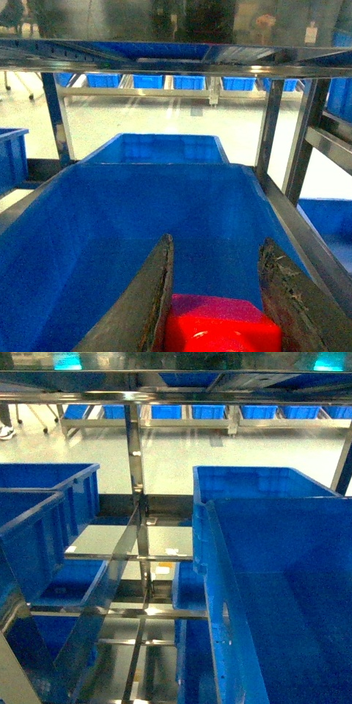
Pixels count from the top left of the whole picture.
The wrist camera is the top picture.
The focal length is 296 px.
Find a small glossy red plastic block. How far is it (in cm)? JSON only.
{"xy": [219, 331], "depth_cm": 7.2}
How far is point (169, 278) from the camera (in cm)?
8.7
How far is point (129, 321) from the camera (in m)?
0.065
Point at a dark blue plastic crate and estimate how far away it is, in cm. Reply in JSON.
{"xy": [94, 243], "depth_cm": 57.3}
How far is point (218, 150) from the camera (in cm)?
83.0
